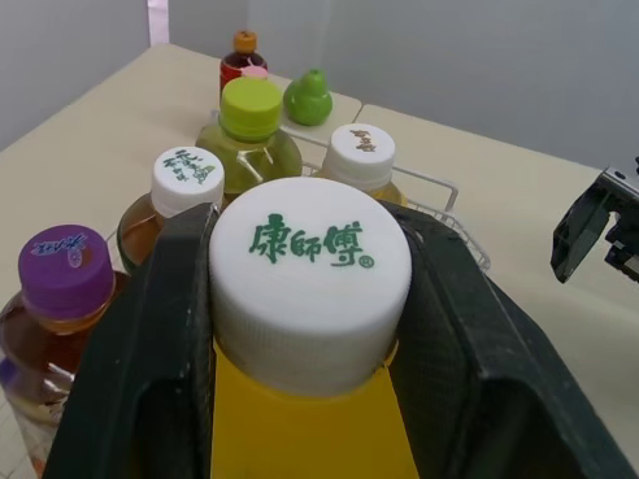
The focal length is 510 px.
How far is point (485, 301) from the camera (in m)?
0.064
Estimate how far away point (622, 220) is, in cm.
28.7
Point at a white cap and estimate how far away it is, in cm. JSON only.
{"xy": [312, 258], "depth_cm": 7.5}
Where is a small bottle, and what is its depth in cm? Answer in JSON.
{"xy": [187, 174], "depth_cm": 22.7}
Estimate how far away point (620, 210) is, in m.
0.288
